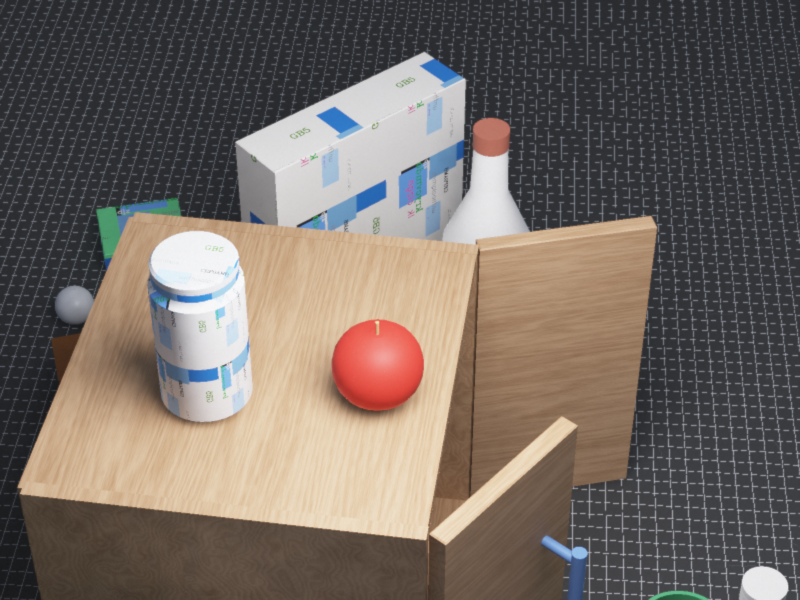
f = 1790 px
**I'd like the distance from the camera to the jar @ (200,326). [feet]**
3.8 ft

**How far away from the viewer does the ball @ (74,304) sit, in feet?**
5.6 ft

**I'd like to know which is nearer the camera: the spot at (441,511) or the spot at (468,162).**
the spot at (441,511)

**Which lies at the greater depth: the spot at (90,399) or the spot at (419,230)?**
the spot at (419,230)

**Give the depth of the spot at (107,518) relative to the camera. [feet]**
3.9 ft

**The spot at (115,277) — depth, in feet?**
4.4 ft

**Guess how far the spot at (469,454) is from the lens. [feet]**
4.9 ft

